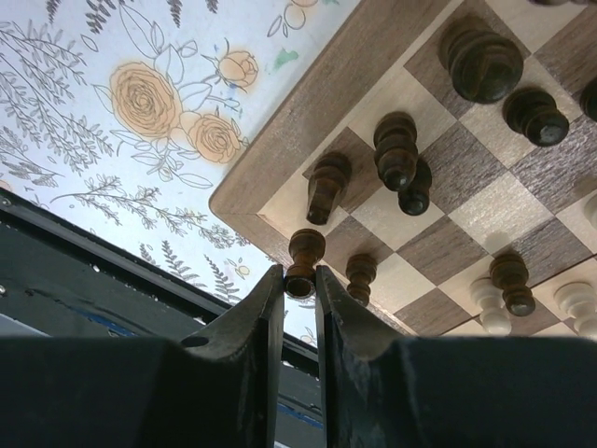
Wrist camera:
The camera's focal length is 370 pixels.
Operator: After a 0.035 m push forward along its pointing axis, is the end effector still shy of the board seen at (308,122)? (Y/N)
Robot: Y
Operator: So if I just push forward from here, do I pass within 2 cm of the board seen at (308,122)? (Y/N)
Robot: N
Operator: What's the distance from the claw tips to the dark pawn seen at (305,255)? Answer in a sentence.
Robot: From the end effector fingertips to the dark pawn seen at (305,255) it is 1.1 cm.
